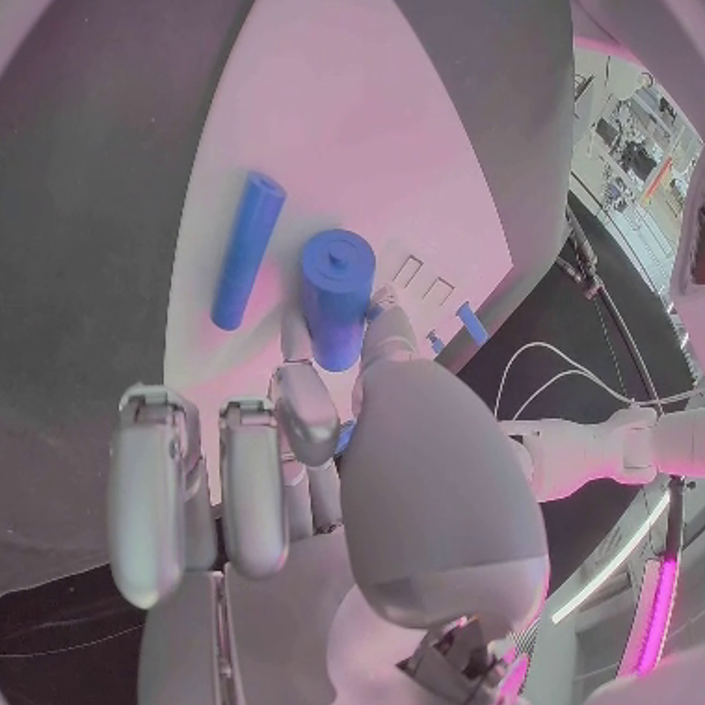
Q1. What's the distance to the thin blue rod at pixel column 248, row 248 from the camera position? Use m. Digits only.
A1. 0.080

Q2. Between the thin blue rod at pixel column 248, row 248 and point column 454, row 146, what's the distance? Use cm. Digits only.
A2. 11.9

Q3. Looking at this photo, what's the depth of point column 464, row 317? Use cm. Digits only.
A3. 27.5

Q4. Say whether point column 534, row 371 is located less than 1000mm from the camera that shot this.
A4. yep

